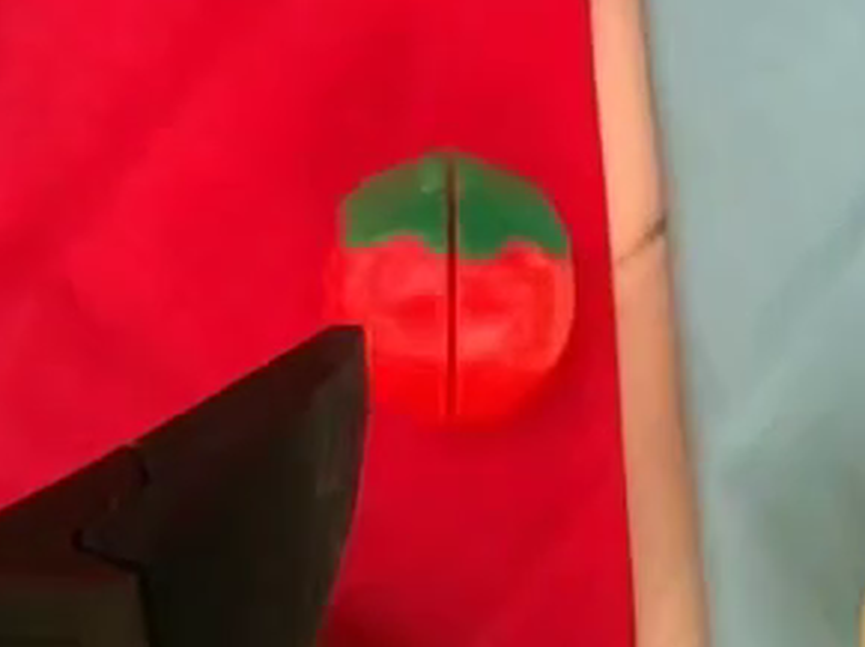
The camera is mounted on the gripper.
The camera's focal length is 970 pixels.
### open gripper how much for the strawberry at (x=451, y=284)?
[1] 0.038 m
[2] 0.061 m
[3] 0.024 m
[1]

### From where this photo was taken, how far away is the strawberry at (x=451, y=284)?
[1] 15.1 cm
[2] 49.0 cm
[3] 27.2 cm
[1]

